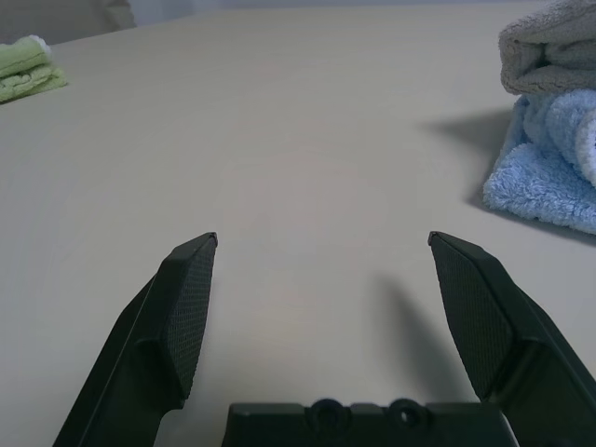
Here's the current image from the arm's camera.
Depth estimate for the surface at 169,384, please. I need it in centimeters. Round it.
9 cm.
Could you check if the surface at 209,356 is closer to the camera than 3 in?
No.
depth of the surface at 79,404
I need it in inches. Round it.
3 in.
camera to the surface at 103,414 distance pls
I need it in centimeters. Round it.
7 cm.
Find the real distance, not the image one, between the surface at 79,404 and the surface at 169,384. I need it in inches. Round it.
1 in.
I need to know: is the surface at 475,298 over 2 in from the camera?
Yes.
